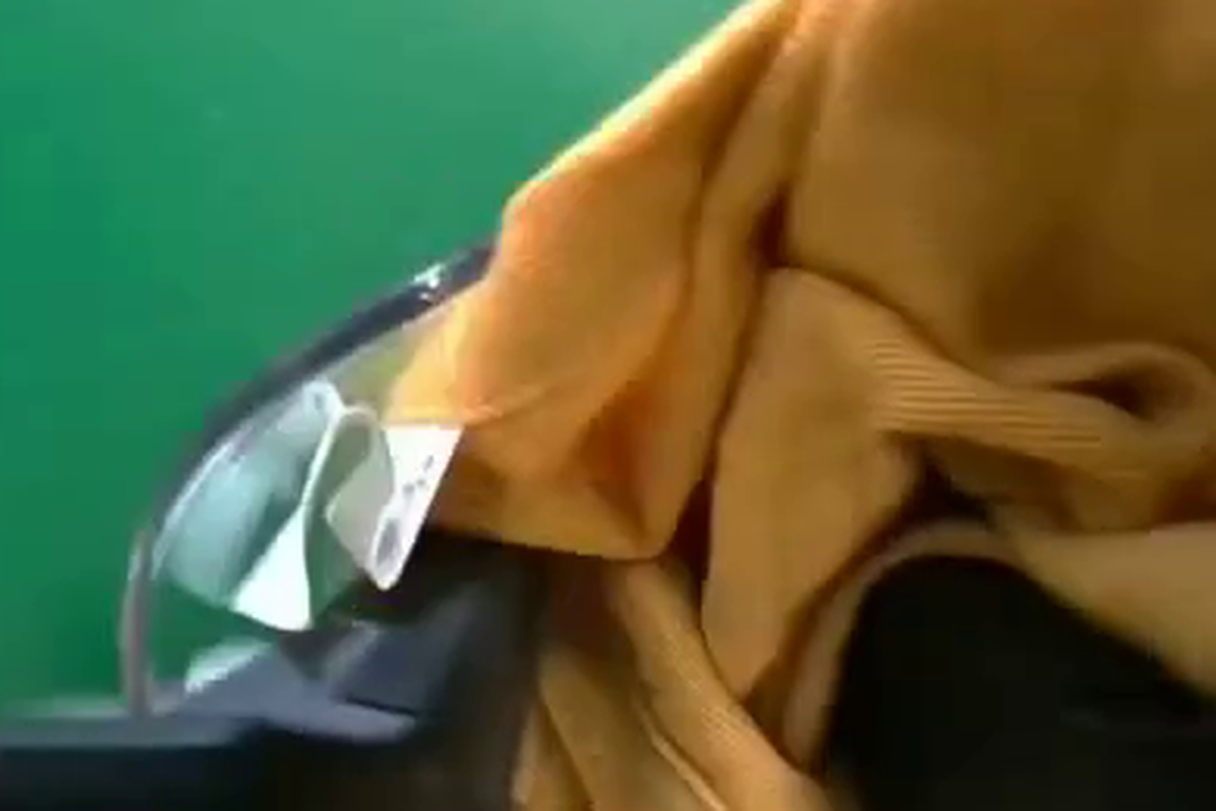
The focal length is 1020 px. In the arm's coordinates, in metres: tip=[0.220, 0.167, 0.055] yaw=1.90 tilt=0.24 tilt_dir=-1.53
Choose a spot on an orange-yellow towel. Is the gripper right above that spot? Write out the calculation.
Orange-yellow towel: pixel (1071, 251)
Where the gripper would land: (696, 516)
Offset right in the image ≈ 0.029 m
Offset up in the image ≈ 0.033 m
Image right, in the arm's axes = (cos(yaw), sin(yaw)) = (cos(1.90), sin(1.90)) = (-0.323, 0.946)
Image up, in the arm's axes = (-sin(yaw), cos(yaw)) = (-0.946, -0.323)
Move = offset right × image right + offset up × image up = 0.029 × (-0.323, 0.946) + 0.033 × (-0.946, -0.323) = (-0.041, 0.017) m
New position = tip + move = (0.220, 0.167) + (-0.041, 0.017) = (0.179, 0.184) m
Length of the move = √((-0.041)² + 0.017²) = 0.044 m
Lined up (within 0.02 m)? 0.044 ≥ 0.02, so no
